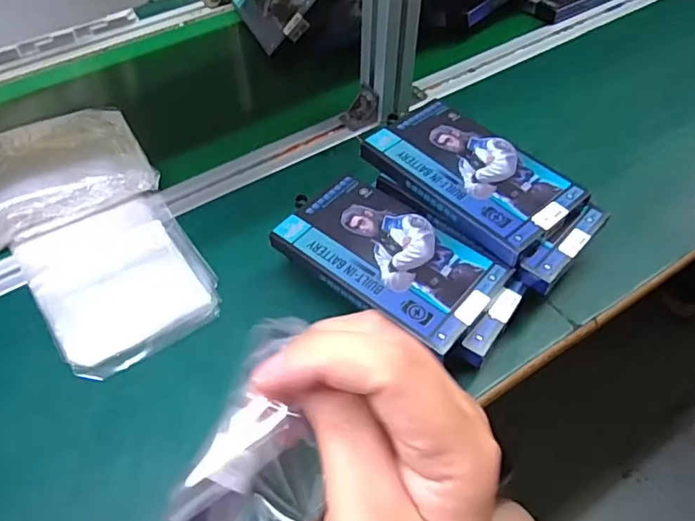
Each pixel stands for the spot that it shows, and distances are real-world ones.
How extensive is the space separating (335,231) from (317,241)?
1.7 centimetres

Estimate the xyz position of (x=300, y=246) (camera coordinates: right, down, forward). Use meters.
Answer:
(-0.037, -0.011, 0.424)

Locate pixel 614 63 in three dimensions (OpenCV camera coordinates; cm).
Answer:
(32.8, -24.4, 69.6)

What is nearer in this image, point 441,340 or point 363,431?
point 363,431

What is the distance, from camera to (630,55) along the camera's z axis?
0.70 m

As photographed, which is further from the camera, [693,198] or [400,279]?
[693,198]

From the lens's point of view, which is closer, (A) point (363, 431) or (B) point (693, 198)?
(A) point (363, 431)

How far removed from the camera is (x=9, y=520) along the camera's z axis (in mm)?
342

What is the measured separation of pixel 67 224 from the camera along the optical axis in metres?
0.50

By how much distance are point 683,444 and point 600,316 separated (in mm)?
846

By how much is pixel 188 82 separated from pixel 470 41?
45.3 cm

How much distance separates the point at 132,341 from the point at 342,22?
45.1 centimetres

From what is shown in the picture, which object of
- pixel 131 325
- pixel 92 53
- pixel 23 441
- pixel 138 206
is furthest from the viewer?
pixel 92 53

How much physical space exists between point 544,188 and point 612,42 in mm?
394

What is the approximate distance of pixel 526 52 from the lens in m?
0.70

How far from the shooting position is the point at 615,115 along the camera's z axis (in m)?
0.64

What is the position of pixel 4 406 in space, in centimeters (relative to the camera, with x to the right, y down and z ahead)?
(-25.5, 10.8, 39.1)

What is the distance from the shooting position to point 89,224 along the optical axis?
502 mm

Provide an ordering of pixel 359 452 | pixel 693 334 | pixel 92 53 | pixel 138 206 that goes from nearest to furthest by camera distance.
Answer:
1. pixel 359 452
2. pixel 138 206
3. pixel 92 53
4. pixel 693 334

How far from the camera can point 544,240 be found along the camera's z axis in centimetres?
43.0

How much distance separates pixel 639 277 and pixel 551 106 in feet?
0.87

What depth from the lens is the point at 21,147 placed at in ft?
1.68

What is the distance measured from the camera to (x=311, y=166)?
1.854 ft
